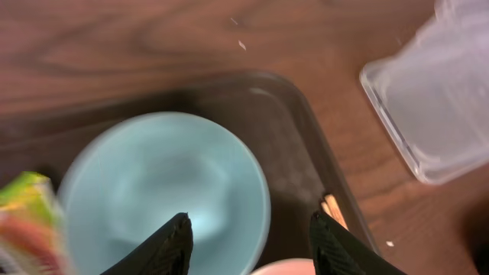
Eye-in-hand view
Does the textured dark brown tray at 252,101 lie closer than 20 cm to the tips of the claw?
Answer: Yes
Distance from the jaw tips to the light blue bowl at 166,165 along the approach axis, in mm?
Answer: 96 mm
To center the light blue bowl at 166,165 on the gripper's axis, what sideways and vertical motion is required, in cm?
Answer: 6.2 cm to the left, 3.3 cm down
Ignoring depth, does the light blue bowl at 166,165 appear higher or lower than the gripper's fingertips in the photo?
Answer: Higher
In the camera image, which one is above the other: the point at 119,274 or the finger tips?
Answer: The finger tips
